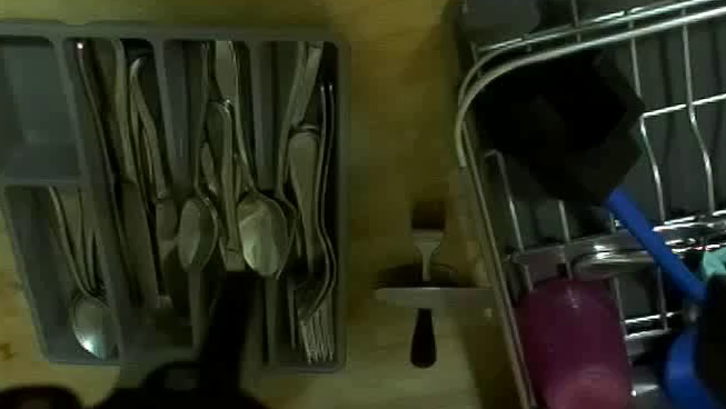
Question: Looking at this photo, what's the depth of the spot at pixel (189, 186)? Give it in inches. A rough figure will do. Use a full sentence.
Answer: The camera is separated from the spot at pixel (189, 186) by 24 in.

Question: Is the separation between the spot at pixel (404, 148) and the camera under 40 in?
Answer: yes

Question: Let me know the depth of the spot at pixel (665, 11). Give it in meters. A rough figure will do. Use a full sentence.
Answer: The distance between the lens and the spot at pixel (665, 11) is 0.44 m.

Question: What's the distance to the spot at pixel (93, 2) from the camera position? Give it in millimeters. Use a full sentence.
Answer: The range from the camera to the spot at pixel (93, 2) is 546 mm.

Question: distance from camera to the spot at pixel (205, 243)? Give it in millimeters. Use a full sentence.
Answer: The distance from the camera to the spot at pixel (205, 243) is 626 mm.

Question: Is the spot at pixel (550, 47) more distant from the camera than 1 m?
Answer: no

